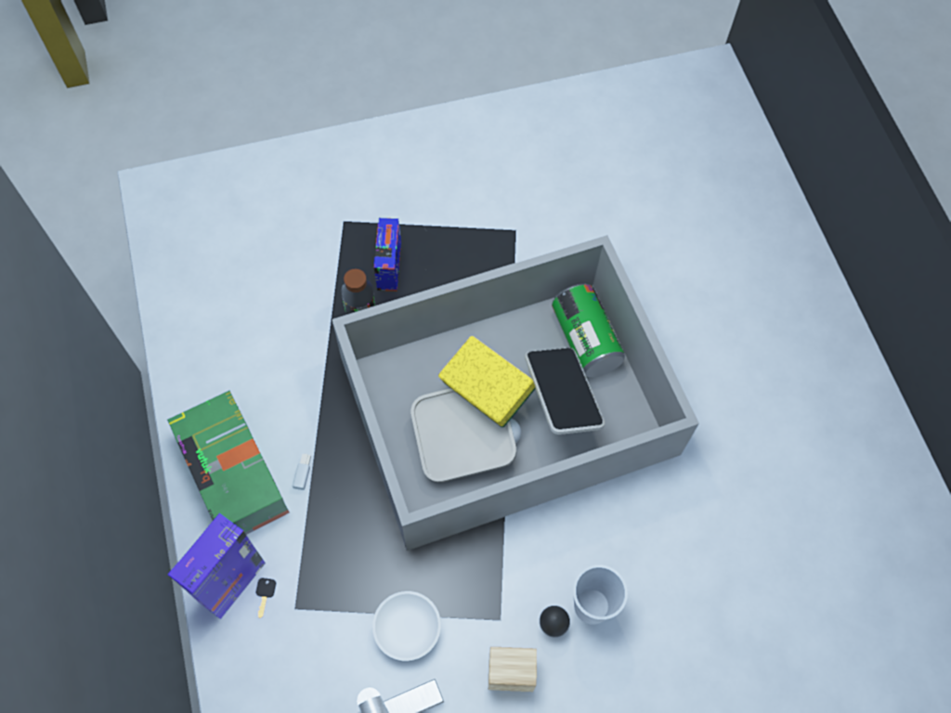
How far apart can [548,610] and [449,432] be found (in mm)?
270

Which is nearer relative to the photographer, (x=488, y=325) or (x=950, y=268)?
(x=950, y=268)

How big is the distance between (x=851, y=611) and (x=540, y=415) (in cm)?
48.2

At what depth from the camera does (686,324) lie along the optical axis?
1.508m

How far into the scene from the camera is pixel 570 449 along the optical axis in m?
1.415

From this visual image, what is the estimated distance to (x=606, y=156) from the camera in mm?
1634

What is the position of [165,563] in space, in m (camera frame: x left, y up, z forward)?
(0.610, -0.407, 2.013)

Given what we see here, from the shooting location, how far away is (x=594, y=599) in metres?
1.329

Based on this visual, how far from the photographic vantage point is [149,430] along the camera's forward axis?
2161 mm

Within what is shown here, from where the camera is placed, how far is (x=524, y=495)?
1317mm

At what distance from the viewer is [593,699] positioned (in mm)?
1280

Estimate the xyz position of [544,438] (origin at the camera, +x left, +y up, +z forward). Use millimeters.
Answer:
(-96, -114, 1422)

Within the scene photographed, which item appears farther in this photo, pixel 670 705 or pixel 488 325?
pixel 488 325

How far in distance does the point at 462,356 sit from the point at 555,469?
211 millimetres

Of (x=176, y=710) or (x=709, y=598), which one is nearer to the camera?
(x=709, y=598)

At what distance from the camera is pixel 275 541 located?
135.9 cm

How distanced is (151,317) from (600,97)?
79.6cm
